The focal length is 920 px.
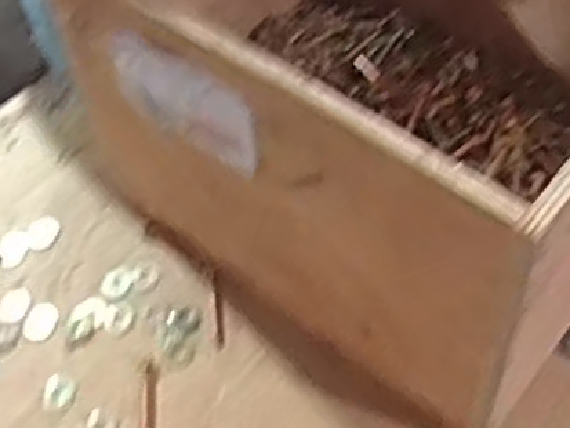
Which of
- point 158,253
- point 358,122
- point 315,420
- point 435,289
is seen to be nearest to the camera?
point 358,122

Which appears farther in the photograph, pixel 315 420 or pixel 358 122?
pixel 315 420

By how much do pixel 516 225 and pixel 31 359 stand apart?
378mm

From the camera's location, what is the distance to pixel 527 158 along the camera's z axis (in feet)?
1.918

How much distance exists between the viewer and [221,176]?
21.15 inches

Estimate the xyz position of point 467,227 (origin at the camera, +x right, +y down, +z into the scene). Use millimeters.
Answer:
(80, 5, 402)

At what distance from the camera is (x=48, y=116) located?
2.531ft

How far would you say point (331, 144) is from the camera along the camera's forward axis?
0.436 m

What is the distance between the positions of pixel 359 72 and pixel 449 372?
241mm

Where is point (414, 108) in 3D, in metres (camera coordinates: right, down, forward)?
(0.087, -0.070, 0.606)

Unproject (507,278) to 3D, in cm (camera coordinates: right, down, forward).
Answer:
(10.0, 2.8, 41.3)

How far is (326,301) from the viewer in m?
0.569

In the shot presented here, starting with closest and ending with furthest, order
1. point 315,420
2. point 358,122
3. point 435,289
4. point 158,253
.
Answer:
point 358,122
point 435,289
point 315,420
point 158,253

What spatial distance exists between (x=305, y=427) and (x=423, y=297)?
0.148 m

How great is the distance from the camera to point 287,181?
1.616ft

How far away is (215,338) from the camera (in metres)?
0.628

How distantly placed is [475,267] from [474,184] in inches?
1.98

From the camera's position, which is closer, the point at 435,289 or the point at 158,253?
the point at 435,289

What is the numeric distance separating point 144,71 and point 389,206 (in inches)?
6.53

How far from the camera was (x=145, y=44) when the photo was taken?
1.619 ft

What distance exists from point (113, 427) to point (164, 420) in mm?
32

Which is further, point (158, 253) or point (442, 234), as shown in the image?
point (158, 253)

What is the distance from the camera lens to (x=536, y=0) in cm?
62.3
